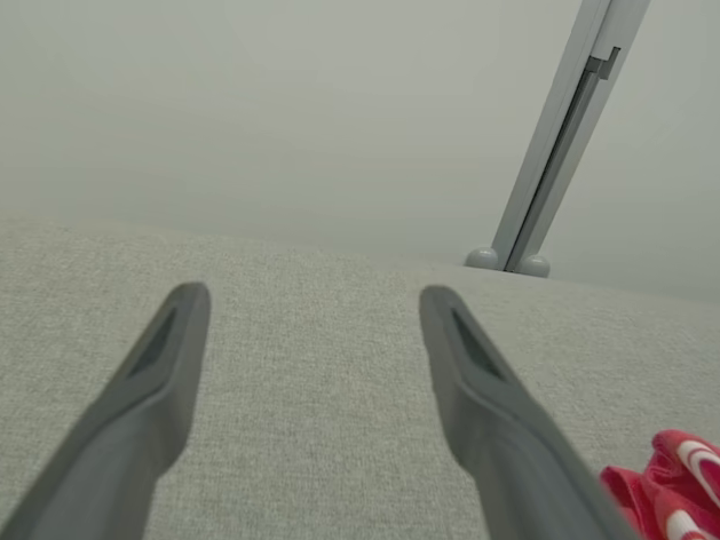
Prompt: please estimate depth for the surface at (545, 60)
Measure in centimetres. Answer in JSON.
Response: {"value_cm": 61.6}

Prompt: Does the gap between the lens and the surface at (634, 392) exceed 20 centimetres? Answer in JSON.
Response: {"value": true}

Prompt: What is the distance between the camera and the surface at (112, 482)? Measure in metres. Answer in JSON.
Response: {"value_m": 0.066}

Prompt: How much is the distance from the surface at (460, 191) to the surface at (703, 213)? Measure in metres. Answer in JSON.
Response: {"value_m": 0.312}

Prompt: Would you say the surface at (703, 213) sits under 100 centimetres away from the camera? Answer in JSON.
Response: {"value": true}

